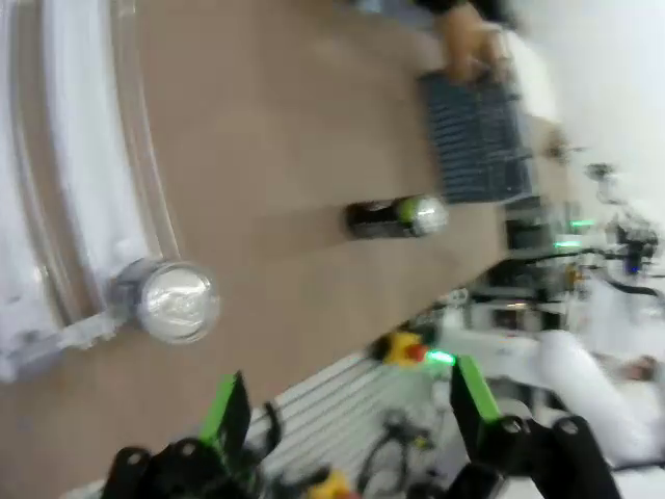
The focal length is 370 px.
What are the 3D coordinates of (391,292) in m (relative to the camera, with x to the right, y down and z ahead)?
(0.086, 0.040, 0.631)

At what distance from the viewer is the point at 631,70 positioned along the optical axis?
9.008 feet

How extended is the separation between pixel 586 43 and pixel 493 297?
313.3cm

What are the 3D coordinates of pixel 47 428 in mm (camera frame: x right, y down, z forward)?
(-282, 154, 259)

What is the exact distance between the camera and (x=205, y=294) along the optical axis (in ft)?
0.797

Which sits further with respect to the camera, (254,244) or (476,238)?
(476,238)

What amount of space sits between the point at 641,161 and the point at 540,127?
1.753m

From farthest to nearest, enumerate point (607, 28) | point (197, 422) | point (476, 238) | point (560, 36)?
point (560, 36) → point (607, 28) → point (476, 238) → point (197, 422)

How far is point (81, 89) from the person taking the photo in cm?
28.0

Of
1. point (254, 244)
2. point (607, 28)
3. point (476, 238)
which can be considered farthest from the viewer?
point (607, 28)

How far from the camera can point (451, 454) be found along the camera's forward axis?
109.4cm

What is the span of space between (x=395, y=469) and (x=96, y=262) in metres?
0.861

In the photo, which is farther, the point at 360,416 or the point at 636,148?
the point at 636,148

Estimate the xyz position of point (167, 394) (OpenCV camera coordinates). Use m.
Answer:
(-0.184, 0.134, 0.357)

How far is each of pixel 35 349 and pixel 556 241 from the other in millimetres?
2961

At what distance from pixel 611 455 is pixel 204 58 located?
0.974m

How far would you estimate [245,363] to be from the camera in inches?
16.88

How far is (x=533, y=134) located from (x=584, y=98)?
1913 millimetres

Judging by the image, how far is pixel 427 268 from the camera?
2.343 feet

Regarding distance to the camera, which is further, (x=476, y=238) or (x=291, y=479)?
(x=476, y=238)

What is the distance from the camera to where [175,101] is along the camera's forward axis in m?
0.360

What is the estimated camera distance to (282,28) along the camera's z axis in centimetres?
46.6

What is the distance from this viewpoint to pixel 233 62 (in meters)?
0.412
